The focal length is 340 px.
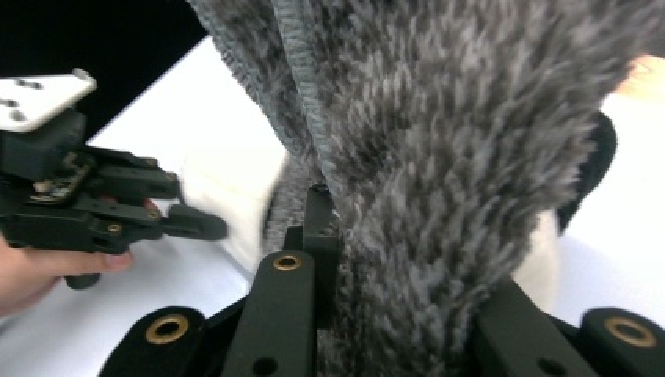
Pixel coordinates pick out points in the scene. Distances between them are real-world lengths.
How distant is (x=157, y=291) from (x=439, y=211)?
0.977ft

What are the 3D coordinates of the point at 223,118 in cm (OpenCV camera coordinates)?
(-11.8, -7.6, 37.2)

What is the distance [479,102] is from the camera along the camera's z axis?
5.4 cm

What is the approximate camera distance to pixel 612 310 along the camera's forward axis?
6.3 centimetres

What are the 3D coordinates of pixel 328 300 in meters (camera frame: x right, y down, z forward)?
(-0.001, 0.028, 0.085)

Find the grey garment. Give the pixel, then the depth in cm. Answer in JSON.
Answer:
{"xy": [457, 157], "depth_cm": 5.7}

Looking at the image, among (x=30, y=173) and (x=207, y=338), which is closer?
(x=207, y=338)

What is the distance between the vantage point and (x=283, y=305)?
6.2cm

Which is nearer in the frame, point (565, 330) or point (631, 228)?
point (565, 330)

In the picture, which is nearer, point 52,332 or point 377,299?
point 377,299

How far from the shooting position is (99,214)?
0.659 feet

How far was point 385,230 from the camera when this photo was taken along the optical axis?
0.068m

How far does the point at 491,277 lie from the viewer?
0.063 m

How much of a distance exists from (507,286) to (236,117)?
34.2 cm

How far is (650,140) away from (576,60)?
10.23 inches

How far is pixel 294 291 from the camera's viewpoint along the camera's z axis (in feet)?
0.217

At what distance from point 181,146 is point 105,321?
18.0 cm

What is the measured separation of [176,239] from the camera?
12.28 inches
